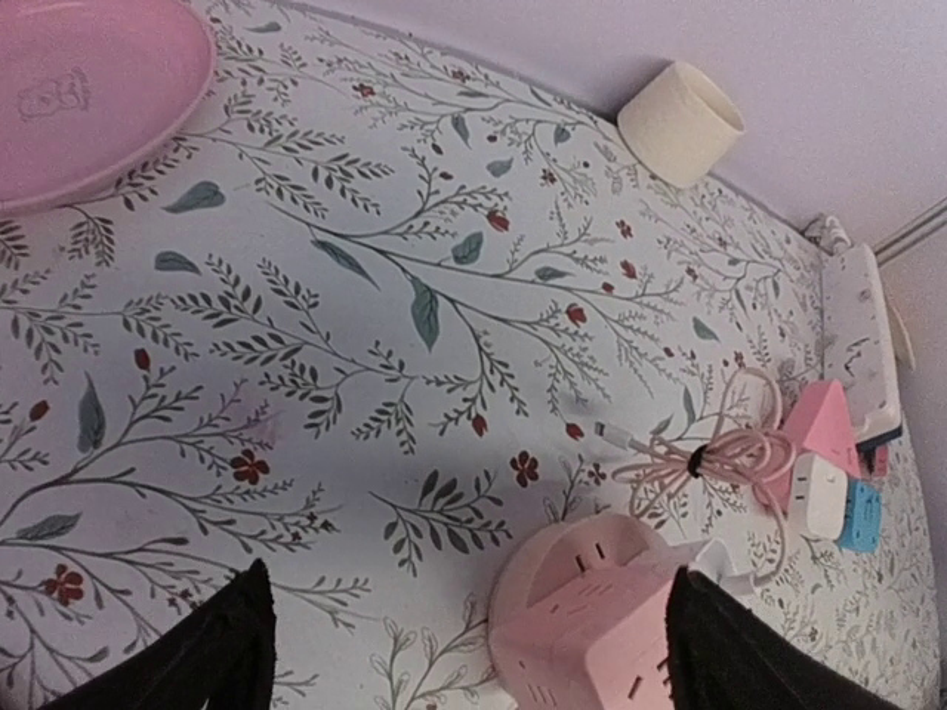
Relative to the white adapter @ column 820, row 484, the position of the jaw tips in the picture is lower.
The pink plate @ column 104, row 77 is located 31.7 cm from the end effector's fingertips.
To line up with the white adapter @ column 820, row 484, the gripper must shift right.
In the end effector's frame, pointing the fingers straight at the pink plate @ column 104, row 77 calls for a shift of 21.1 cm left and 13.8 cm up.
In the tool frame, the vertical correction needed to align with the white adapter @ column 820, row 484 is 11.6 cm down.
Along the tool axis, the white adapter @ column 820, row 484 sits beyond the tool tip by 15.0 cm.
